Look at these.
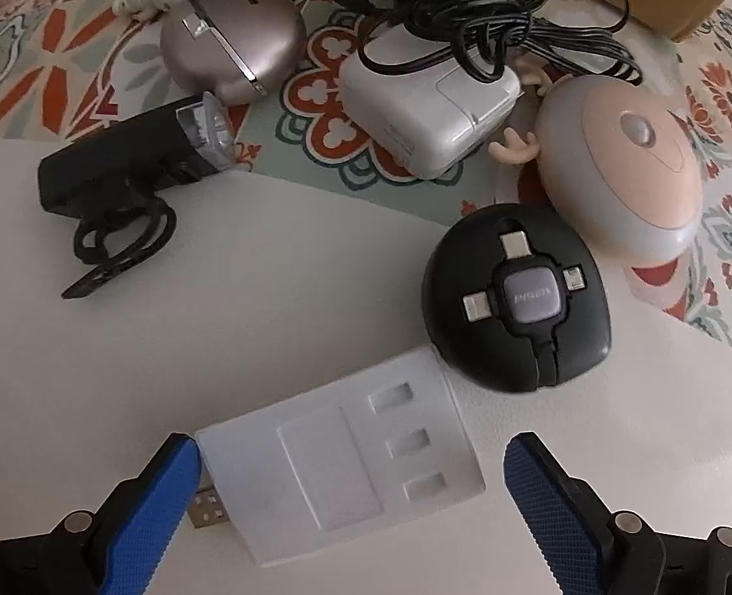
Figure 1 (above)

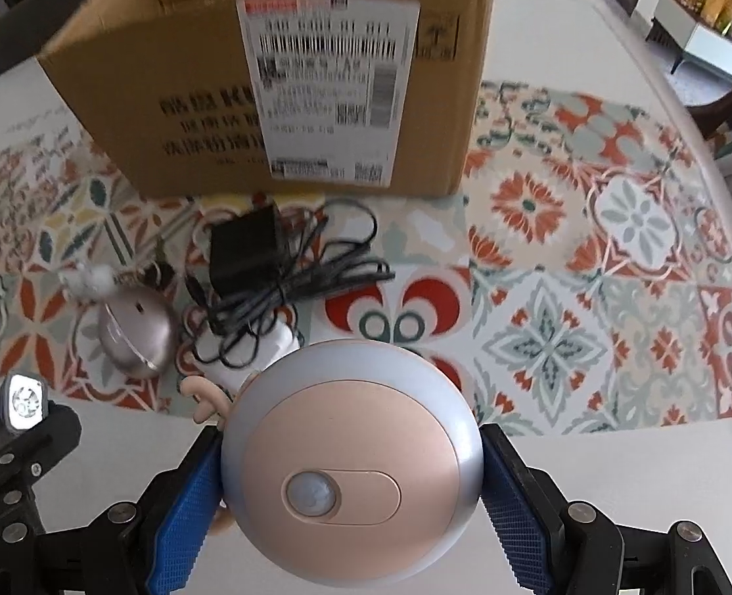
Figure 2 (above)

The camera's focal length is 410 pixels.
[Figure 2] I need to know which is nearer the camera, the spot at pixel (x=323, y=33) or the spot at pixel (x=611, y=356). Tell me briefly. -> The spot at pixel (x=323, y=33), it seems.
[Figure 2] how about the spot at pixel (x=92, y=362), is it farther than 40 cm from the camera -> no
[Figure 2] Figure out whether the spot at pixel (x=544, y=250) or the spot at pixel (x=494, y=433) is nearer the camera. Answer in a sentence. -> Pretty sure it's the spot at pixel (x=494, y=433).
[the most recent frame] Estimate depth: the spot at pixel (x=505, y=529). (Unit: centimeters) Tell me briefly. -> 8.0 cm.
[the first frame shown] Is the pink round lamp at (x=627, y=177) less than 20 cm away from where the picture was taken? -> yes
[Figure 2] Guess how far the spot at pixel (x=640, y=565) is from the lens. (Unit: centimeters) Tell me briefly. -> Depth: 5.4 cm.
